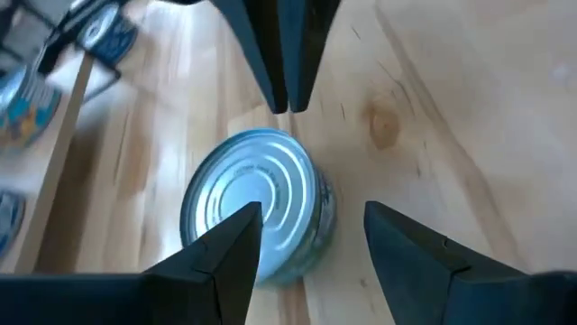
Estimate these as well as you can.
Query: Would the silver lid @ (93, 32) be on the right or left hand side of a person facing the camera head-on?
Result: right
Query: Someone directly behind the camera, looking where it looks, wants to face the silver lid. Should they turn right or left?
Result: left
